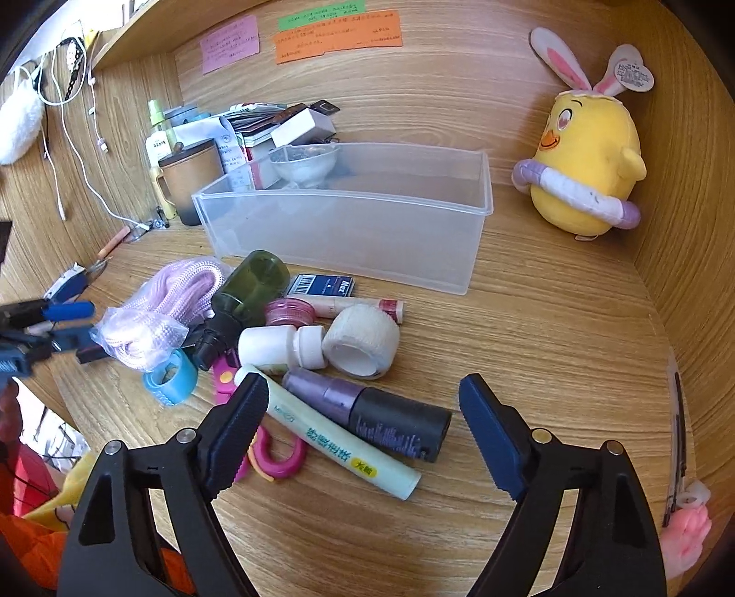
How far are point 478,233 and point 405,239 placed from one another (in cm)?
4.9

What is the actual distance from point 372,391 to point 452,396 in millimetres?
50

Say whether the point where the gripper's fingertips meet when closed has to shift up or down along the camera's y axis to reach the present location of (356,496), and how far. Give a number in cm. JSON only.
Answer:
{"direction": "down", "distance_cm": 5.4}

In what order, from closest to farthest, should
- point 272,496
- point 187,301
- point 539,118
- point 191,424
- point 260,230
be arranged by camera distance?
point 272,496, point 191,424, point 187,301, point 260,230, point 539,118

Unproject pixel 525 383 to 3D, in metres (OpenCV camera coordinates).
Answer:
(0.098, 0.047, 0.146)

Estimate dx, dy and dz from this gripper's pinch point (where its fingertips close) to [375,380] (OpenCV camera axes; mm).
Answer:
(7, 7, 32)

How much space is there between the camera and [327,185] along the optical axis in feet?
1.148

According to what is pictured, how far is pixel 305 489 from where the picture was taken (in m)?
0.116

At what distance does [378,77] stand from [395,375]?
40.4cm

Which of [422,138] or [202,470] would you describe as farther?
[422,138]

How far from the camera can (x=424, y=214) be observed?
166mm

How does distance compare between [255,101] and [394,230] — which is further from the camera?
[255,101]

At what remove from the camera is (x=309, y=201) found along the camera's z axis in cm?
18.9

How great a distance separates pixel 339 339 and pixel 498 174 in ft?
1.223

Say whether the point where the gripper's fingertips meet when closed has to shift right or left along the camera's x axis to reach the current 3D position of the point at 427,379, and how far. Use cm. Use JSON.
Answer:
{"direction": "right", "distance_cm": 3.7}

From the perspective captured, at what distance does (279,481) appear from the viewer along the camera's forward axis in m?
0.119

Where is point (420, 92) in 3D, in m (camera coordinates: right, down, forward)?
(0.083, -0.302, 0.316)

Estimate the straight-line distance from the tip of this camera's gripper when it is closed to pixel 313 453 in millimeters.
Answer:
48

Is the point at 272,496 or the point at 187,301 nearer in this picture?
the point at 272,496

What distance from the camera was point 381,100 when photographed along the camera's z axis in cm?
34.2

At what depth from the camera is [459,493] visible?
10.7cm

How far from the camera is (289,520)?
0.339 ft

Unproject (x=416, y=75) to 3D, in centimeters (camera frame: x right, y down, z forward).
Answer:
(7.7, -32.3, 29.8)

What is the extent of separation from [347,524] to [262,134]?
453mm

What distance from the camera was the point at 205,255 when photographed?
0.290 m

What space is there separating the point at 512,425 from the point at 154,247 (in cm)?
45.4

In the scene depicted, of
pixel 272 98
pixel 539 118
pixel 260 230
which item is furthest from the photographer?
pixel 272 98
